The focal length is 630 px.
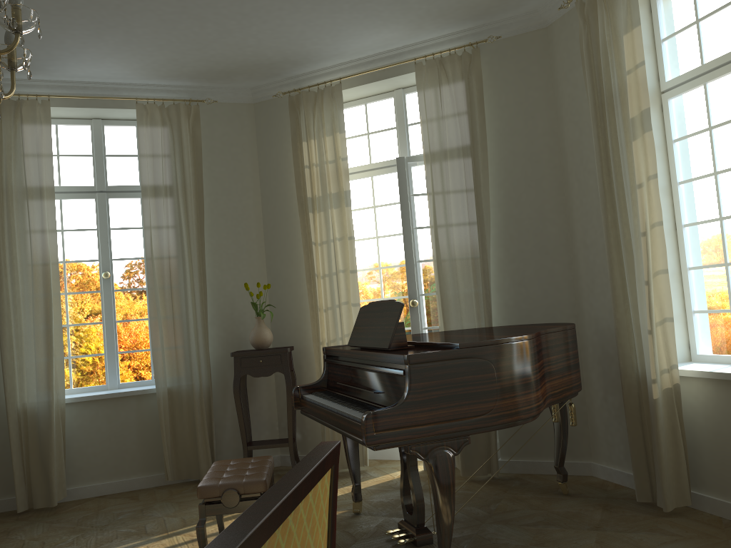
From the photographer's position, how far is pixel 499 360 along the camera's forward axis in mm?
3216

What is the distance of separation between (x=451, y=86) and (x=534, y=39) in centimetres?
74

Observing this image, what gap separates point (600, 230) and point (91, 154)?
179 inches

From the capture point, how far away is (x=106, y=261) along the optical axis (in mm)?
5869

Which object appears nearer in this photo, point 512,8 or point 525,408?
point 525,408

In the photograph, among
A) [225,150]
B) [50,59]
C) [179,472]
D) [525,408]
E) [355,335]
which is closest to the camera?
[525,408]

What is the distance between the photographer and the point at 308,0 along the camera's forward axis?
14.7ft

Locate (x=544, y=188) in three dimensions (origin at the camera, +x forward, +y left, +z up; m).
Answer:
(4.98, -1.41, 0.68)

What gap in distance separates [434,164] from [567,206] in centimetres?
109

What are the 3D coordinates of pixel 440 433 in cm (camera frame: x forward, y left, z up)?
(306, -36, -77)

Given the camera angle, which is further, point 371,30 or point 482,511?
point 371,30

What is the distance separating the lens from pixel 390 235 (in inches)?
231

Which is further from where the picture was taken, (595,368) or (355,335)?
(595,368)

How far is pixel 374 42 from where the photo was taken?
527 centimetres

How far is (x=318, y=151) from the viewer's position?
18.5 ft

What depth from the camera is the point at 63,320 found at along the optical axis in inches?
226

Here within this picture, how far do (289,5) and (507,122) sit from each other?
1.92m

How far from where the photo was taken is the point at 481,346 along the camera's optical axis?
3.18 meters

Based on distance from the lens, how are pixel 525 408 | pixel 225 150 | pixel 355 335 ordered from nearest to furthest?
pixel 525 408
pixel 355 335
pixel 225 150

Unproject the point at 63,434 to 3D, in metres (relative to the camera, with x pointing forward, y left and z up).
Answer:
(5.24, 2.50, -1.33)

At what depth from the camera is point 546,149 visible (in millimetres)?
4979

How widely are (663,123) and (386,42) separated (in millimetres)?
2280

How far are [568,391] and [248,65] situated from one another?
3774mm
